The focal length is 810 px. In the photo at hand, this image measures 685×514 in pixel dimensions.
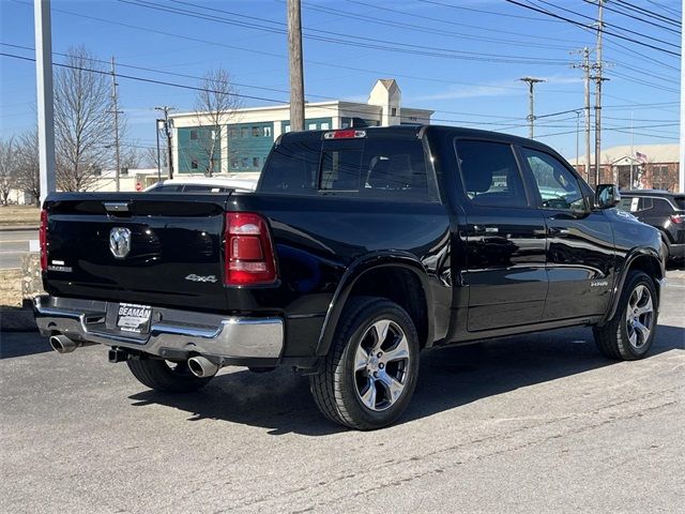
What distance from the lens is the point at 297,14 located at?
14.9 metres

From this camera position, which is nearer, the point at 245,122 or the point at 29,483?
the point at 29,483

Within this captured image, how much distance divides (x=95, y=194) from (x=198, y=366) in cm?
138

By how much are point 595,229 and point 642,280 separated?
100cm

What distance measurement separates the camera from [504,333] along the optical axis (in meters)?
6.30

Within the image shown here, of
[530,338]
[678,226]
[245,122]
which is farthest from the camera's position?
[245,122]

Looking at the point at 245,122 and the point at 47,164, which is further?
the point at 245,122

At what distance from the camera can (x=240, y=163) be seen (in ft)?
241

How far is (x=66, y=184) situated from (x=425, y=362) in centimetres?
3722

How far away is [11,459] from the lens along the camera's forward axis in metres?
4.73

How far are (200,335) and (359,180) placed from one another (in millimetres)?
2216

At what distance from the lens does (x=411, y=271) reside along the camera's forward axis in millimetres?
5516

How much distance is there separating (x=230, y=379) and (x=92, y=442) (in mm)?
1946

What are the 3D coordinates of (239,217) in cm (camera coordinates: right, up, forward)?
(-58, 22, 454)

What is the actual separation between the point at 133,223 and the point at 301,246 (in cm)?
106

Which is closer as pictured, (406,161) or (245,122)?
(406,161)

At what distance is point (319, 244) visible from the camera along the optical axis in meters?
4.87

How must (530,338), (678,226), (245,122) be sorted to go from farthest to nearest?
1. (245,122)
2. (678,226)
3. (530,338)

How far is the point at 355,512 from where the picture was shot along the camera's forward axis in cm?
394

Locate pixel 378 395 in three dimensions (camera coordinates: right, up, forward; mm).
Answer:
(238, -921, 5414)

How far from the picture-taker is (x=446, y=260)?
5.68 meters

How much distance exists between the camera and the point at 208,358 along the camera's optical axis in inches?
184

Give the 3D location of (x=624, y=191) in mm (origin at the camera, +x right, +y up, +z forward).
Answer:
(6438, 1503, 18594)
